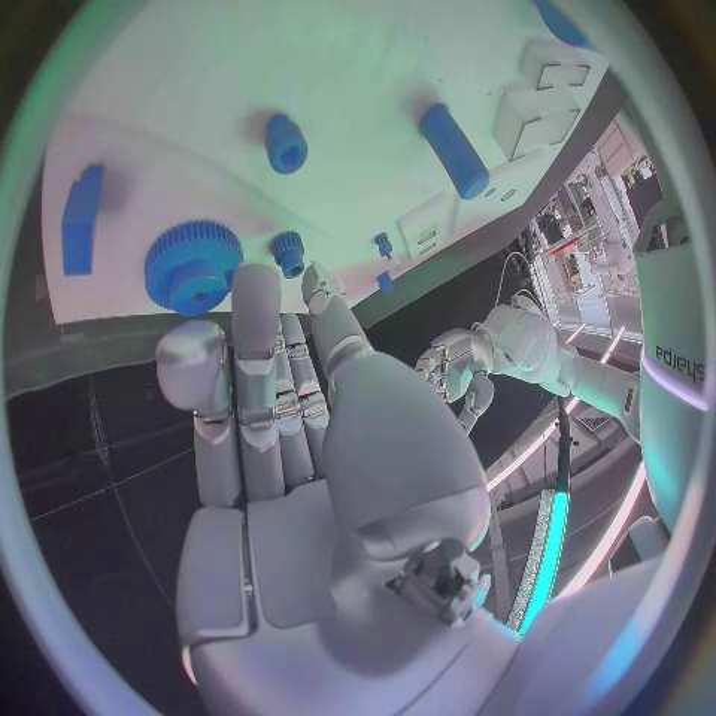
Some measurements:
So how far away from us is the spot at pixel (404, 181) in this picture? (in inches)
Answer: Close to 5.3 in.
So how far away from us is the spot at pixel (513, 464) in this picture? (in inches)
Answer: Close to 74.6 in.
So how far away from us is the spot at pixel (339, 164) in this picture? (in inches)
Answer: Close to 4.0 in.
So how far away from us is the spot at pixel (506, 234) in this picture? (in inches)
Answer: Close to 16.9 in.
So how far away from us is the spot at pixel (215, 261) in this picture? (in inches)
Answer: Close to 3.8 in.
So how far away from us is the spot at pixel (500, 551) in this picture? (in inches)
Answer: Close to 60.2 in.
